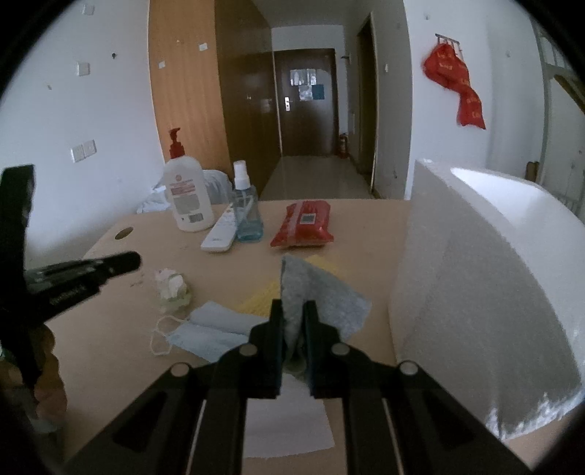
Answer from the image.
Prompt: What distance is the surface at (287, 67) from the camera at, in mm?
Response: It's about 2833mm away.

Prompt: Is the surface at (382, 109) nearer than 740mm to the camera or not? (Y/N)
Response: N.

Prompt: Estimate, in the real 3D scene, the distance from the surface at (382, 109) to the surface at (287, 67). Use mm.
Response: Just about 2323mm.

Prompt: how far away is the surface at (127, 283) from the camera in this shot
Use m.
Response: Somewhere near 0.292m.

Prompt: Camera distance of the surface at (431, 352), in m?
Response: It's roughly 0.111m from the lens.

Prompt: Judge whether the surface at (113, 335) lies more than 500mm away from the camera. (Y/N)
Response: N.

